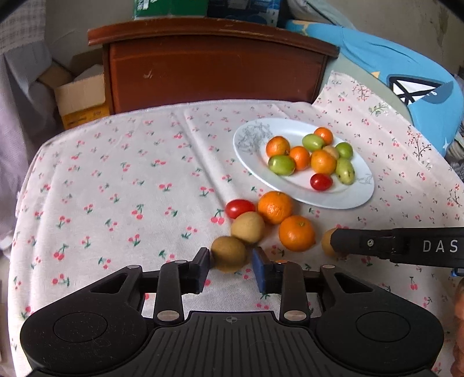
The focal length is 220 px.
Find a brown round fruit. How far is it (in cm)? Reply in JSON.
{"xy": [228, 254], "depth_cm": 15.4}
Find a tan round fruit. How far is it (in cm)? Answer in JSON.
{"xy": [248, 228], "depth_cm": 17.1}
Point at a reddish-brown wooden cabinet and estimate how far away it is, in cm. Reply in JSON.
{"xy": [215, 70], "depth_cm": 33.7}
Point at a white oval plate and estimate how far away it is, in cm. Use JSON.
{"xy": [252, 136], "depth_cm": 29.7}
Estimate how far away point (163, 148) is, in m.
0.272
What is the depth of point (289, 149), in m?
0.258
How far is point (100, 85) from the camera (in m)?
0.359
